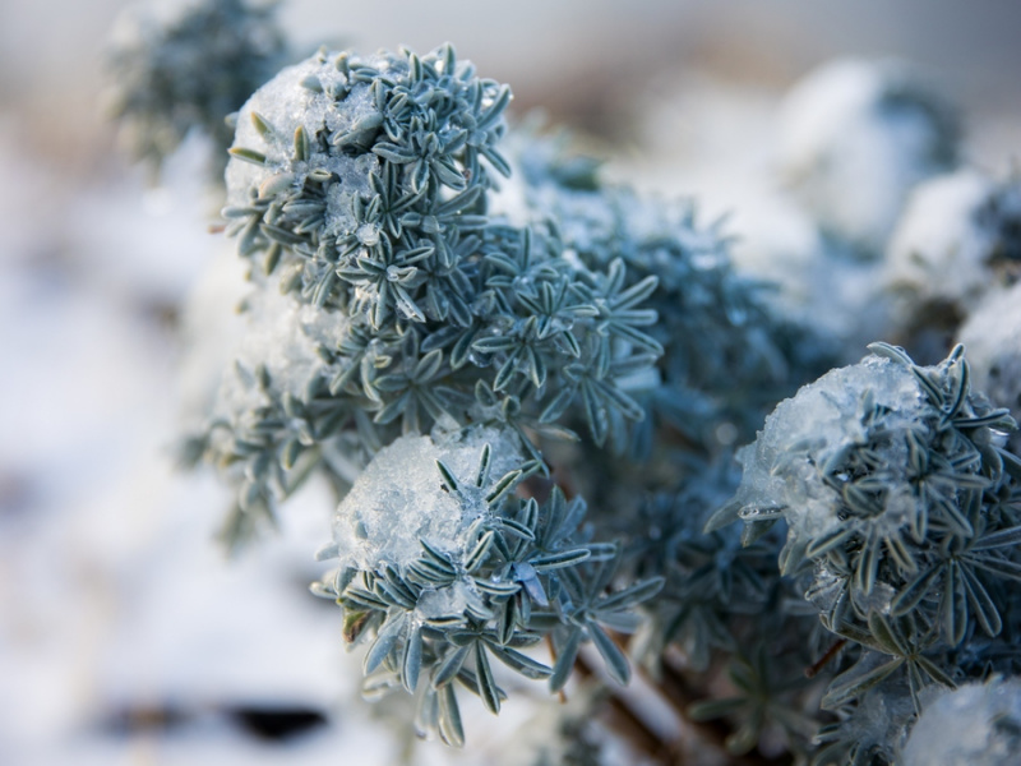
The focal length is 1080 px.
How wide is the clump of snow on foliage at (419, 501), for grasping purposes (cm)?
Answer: 3.4 cm
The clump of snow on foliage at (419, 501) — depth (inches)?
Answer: 6.8 in
